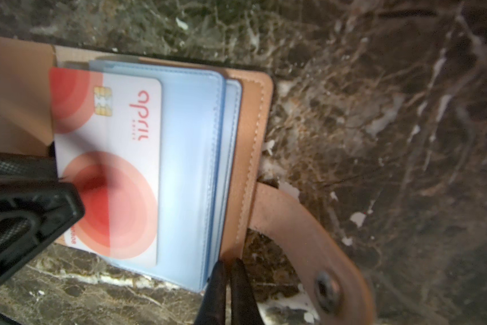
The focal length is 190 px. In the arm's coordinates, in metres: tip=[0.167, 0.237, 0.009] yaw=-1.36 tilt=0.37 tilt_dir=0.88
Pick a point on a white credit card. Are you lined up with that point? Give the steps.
White credit card: at (122, 148)
Where the gripper would land: (227, 268)
Gap right in the picture ~ -0.044 m
Gap up in the picture ~ 0.056 m
Picture right, in the arm's axes = (cos(yaw), sin(yaw)) = (cos(-1.36), sin(-1.36)) = (0.209, -0.978)
Picture up, in the arm's axes = (-sin(yaw), cos(yaw)) = (0.978, 0.209)
Move = gap right * picture right + gap up * picture up = -0.044 * (0.209, -0.978) + 0.056 * (0.978, 0.209) = (0.046, 0.055) m
Goal = tip + move = (0.167, 0.237) + (0.046, 0.055) = (0.213, 0.292) m
Distance to move = sqrt(0.046**2 + 0.055**2) = 0.072 m
Lined up (within 0.02 m)? 0.072 >= 0.02, so no
